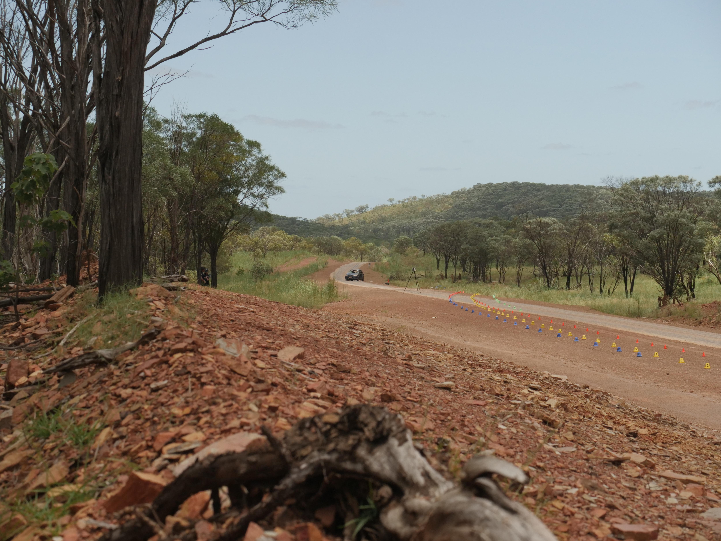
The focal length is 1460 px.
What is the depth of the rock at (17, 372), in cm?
670.0
